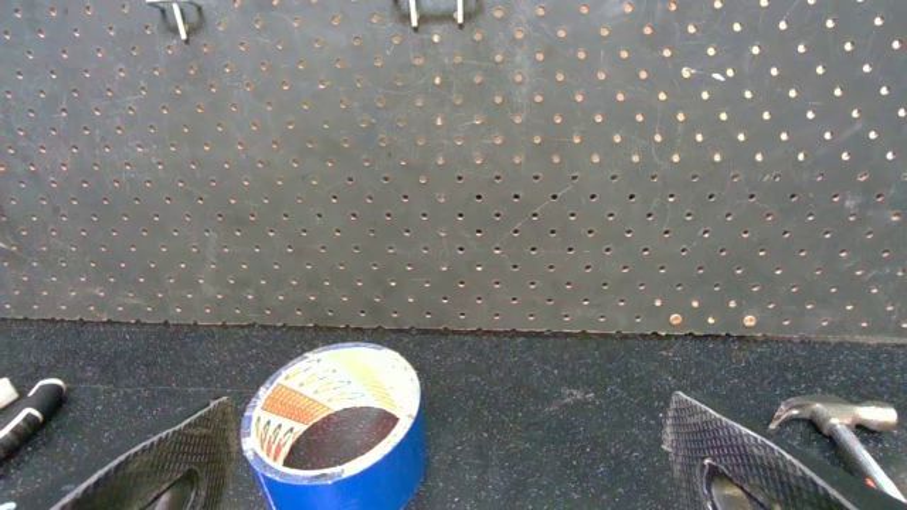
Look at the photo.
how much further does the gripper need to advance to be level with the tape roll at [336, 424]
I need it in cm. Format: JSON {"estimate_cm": 13.2}
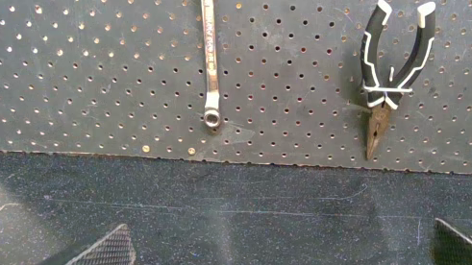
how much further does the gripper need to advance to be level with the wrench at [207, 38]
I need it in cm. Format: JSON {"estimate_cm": 23.6}
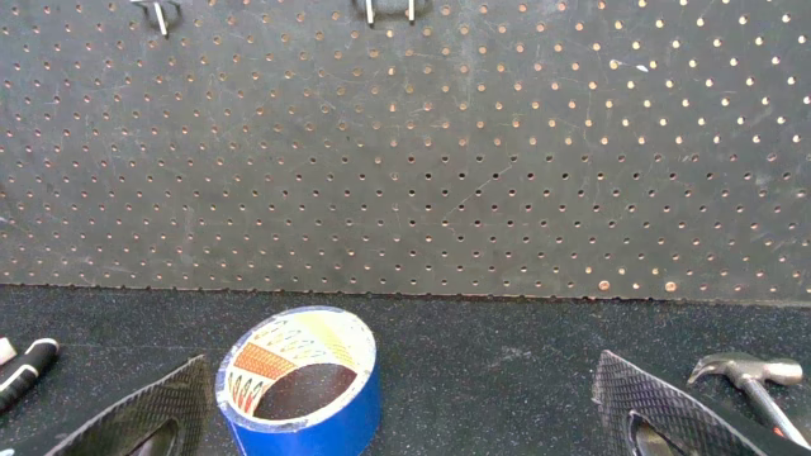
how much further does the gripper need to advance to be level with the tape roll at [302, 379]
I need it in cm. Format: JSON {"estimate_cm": 13.2}
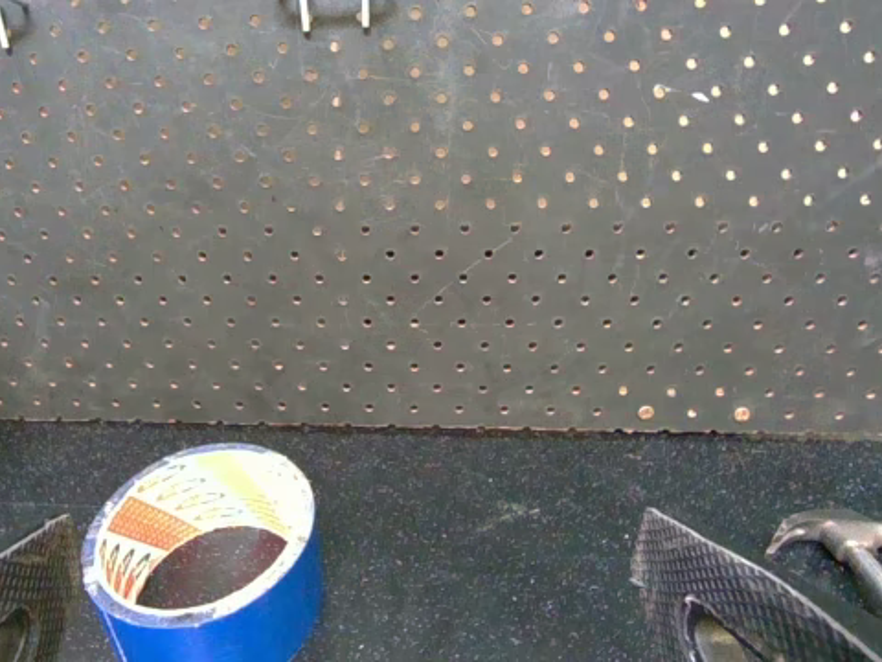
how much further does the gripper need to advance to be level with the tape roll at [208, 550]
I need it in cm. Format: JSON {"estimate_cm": 13.1}
